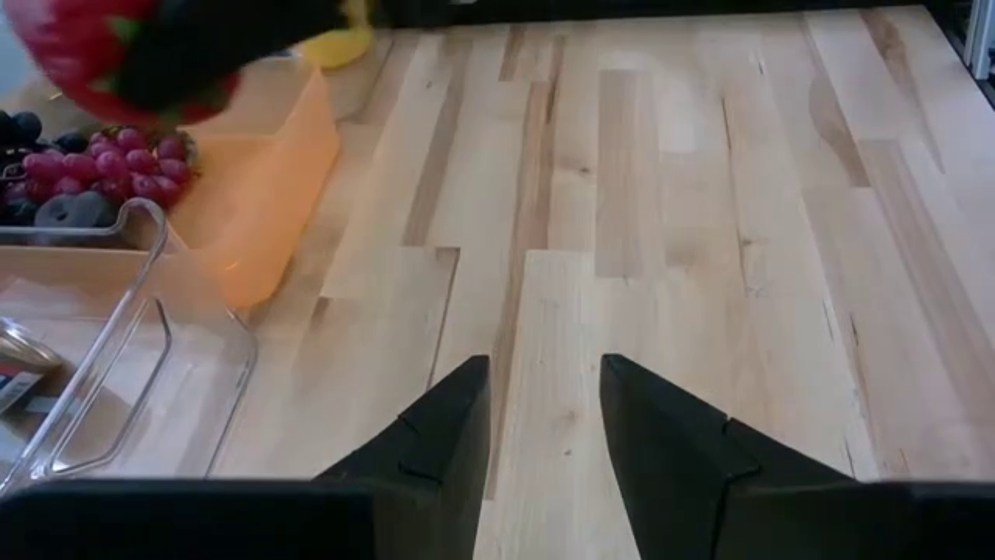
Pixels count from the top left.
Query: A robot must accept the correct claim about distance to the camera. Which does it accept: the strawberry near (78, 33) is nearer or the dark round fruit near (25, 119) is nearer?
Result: The strawberry is nearer
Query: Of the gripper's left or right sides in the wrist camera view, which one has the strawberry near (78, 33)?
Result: Left
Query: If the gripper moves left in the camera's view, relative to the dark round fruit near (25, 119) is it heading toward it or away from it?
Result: Toward it
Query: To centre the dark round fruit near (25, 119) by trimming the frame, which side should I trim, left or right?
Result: Right
